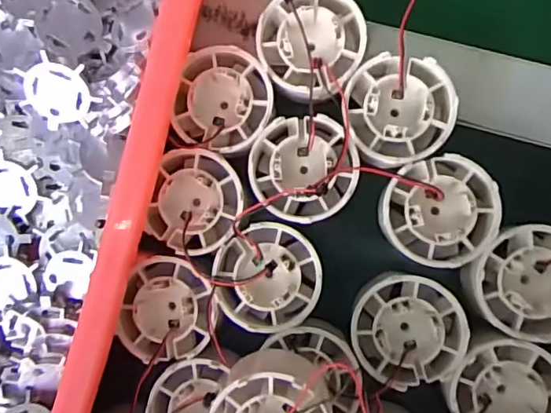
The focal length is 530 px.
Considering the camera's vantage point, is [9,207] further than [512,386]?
Yes

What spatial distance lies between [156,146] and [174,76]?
1.21 inches

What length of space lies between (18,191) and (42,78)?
6.4cm

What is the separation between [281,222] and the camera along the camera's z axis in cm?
25.7

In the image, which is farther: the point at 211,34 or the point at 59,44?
the point at 211,34

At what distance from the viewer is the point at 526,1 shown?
1.222ft

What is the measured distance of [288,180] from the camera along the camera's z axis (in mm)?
267

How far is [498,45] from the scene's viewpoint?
0.378 m

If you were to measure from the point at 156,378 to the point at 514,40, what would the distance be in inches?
12.60

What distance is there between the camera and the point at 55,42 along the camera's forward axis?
26.5 centimetres

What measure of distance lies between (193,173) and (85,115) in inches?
2.69

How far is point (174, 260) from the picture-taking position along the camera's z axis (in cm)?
26.0

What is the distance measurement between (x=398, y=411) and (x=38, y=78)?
248 mm

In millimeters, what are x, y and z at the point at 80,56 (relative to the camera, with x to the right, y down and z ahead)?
(-101, -78, 272)

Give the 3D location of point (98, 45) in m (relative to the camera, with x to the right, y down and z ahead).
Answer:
(-0.091, -0.083, 0.270)

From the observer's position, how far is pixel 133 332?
0.862ft

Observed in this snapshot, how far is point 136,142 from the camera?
0.717 feet

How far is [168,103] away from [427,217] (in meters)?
0.135

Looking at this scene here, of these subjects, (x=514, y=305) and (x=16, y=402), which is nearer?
(x=514, y=305)

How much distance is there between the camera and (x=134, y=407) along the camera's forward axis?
25.9 centimetres

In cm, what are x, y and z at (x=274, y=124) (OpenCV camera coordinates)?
(0.0, -4.0, 25.6)
